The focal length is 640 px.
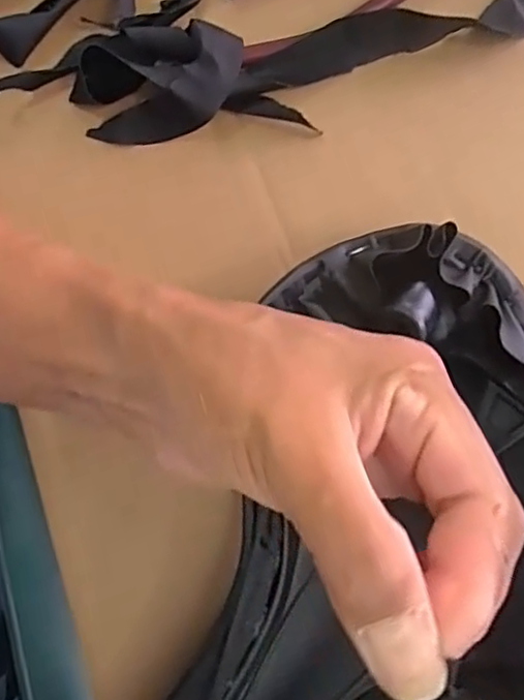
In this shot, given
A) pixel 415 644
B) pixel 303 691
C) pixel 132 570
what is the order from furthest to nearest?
pixel 132 570
pixel 303 691
pixel 415 644

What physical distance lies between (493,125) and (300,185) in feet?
0.33

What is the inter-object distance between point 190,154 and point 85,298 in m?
0.12

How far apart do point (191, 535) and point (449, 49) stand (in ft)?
0.82

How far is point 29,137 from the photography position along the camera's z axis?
0.28m

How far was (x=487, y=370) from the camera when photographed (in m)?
0.23

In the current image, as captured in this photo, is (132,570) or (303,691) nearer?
(303,691)

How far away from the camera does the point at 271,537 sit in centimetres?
23.2

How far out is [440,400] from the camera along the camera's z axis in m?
0.17

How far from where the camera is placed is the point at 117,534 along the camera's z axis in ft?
0.89

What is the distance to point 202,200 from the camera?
27.7 cm

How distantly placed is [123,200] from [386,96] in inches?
5.30

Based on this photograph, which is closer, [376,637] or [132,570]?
[376,637]

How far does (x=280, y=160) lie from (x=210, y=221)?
45mm

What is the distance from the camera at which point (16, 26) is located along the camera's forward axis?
0.903 ft

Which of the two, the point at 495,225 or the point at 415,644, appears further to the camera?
the point at 495,225

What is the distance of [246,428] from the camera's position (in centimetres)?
16.3

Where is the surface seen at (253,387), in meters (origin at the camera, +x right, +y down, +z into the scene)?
(-0.002, 0.007, 0.168)

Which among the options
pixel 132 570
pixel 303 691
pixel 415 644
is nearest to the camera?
pixel 415 644

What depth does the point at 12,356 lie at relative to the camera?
0.20m

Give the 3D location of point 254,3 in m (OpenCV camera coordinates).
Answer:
(-0.003, -0.174, 0.293)

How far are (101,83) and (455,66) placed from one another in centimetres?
17.3

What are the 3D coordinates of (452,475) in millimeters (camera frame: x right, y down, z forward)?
(46, 28, 168)
